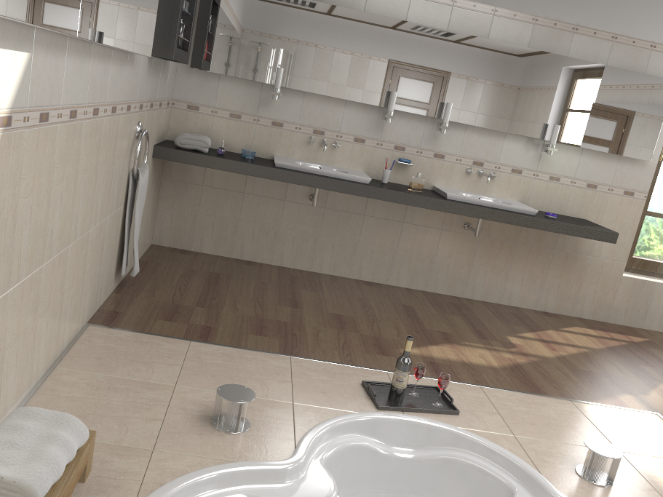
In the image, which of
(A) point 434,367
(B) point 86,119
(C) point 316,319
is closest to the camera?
(B) point 86,119

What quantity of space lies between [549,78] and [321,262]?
212 cm

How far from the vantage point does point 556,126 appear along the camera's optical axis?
4.60 metres

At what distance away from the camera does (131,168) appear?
3536 millimetres

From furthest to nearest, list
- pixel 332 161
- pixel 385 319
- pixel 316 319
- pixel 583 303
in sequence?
pixel 583 303 → pixel 332 161 → pixel 385 319 → pixel 316 319

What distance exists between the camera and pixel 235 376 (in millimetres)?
2889

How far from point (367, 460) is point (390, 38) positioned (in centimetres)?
294

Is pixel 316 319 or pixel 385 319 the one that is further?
pixel 385 319

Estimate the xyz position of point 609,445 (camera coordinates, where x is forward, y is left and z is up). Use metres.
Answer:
(2.67, -1.14, -0.81)

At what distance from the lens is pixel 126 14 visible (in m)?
2.50

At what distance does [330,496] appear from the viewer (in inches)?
88.1

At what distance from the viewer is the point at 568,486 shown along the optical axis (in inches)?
100

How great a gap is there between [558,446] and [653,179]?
3079mm

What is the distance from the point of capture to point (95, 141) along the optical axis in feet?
8.87

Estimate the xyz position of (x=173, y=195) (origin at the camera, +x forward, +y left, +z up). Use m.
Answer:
(4.69, 1.15, 0.39)

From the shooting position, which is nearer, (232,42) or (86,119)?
(86,119)

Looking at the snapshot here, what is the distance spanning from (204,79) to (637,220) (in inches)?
135

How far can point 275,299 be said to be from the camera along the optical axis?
4.08 meters

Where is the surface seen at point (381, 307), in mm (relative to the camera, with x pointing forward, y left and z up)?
(4371, -339, -399)

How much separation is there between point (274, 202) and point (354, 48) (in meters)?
1.23

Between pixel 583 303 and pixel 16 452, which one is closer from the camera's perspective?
pixel 16 452

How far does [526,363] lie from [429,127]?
6.06 ft

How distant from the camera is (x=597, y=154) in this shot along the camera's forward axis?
16.0ft
